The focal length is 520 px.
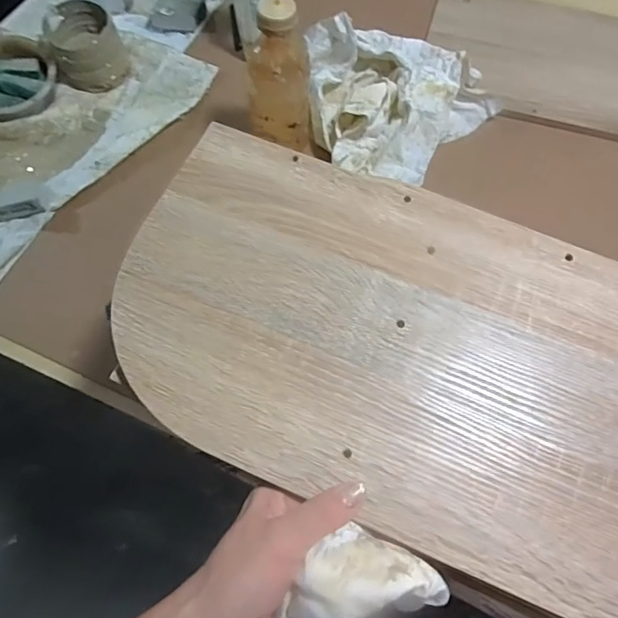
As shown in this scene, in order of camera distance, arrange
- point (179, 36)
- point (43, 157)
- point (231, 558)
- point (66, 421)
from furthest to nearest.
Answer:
point (66, 421) → point (179, 36) → point (43, 157) → point (231, 558)

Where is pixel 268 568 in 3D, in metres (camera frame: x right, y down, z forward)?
(-0.021, 0.143, 0.287)

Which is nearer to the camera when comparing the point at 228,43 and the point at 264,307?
the point at 264,307

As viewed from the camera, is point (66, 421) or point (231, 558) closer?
point (231, 558)

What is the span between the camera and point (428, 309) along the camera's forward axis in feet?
1.193

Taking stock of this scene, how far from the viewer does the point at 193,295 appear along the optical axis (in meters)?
0.368

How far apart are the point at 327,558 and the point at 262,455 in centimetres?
7.2

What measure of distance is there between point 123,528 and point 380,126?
1.362m

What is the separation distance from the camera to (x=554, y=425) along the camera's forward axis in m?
0.330

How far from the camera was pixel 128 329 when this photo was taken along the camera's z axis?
1.198 feet

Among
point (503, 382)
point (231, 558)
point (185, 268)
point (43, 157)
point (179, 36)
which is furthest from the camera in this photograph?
point (179, 36)

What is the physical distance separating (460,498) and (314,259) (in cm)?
18.7

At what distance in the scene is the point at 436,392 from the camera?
1.111 ft

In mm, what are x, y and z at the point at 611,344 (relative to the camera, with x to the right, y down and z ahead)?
(211, 24, 350)

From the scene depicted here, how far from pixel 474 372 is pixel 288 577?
171 mm

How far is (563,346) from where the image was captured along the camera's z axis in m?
0.350

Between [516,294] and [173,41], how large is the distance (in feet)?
2.258

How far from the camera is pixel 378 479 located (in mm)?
318

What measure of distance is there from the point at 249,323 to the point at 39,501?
1.408m

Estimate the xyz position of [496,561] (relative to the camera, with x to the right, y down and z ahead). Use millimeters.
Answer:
(111, 148, 299)

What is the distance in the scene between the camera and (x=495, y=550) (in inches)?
11.85

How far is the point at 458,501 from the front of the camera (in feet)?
1.020

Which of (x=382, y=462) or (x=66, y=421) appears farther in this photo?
(x=66, y=421)
